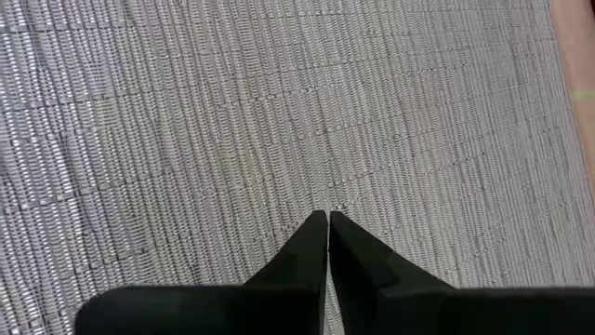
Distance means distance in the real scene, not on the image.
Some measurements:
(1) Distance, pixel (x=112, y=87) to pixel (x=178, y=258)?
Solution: Roughly 66 mm in a straight line.
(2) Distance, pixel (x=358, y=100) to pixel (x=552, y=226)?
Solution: Roughly 177 mm in a straight line.
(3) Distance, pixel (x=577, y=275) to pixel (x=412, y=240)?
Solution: Roughly 160 mm in a straight line.
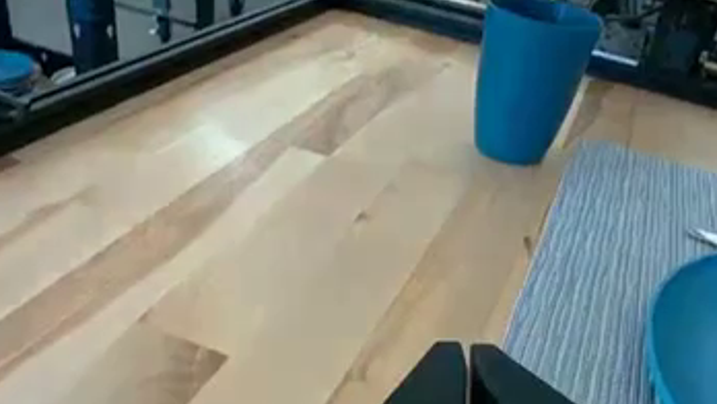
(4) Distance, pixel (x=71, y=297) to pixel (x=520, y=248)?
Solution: Roughly 253 mm in a straight line.
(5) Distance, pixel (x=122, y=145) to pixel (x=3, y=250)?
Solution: Roughly 136 mm in a straight line.
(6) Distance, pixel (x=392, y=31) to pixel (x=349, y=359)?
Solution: Roughly 588 mm in a straight line.
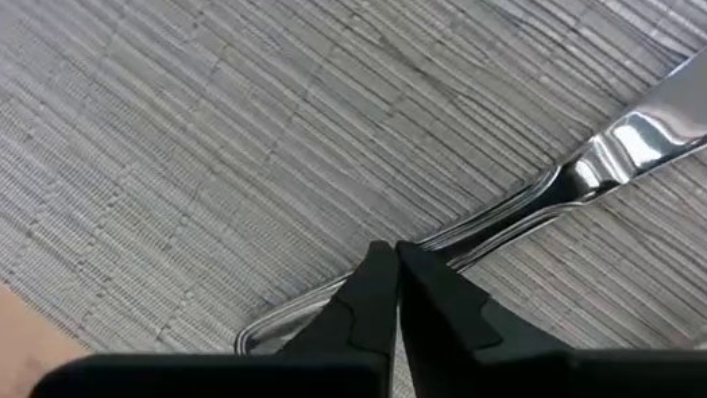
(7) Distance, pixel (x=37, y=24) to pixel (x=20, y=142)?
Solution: Roughly 35 mm in a straight line.
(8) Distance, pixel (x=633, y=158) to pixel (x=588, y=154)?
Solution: Roughly 9 mm in a straight line.
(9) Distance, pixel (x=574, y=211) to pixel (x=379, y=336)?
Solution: Roughly 62 mm in a straight line.
